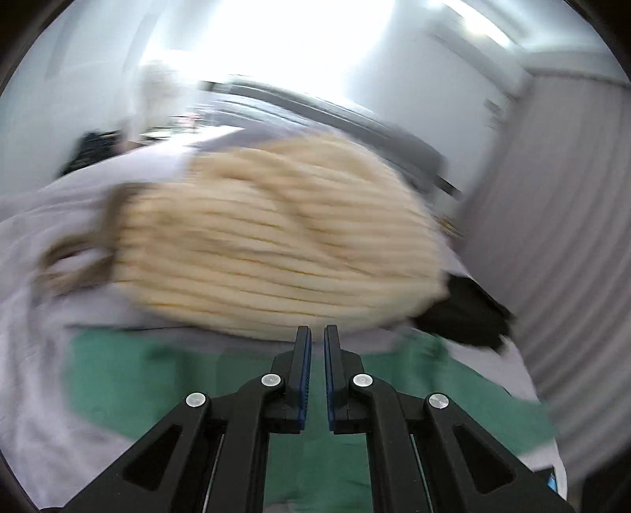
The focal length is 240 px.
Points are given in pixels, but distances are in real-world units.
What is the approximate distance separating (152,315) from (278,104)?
1.57 m

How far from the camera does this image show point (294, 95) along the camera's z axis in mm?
1315

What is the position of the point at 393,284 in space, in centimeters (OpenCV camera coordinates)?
(12.3, 2.7, 36.7)

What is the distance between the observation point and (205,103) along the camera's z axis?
1325 mm

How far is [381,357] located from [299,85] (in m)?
1.64

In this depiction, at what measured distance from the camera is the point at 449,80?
1150mm

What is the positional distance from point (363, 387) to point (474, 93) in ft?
6.85

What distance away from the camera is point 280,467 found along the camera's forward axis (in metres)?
0.22

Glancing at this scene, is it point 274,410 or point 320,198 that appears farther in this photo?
point 320,198

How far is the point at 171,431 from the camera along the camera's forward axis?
5.1 cm

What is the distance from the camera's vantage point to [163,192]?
241 mm

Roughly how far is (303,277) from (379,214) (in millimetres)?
146

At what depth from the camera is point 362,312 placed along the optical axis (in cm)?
36.3

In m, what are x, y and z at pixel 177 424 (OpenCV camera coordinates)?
(-0.041, 0.047, 0.052)

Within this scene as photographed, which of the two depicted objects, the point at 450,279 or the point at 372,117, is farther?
the point at 372,117

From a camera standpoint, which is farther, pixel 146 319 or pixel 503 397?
pixel 503 397

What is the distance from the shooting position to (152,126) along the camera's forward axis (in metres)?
1.37

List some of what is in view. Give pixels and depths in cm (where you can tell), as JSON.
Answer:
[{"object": "cream ribbed knit sweater", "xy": [275, 244], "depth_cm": 30.5}, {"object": "black garment", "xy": [465, 312], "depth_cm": 57.9}, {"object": "grey panelled wall", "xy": [560, 236]}]
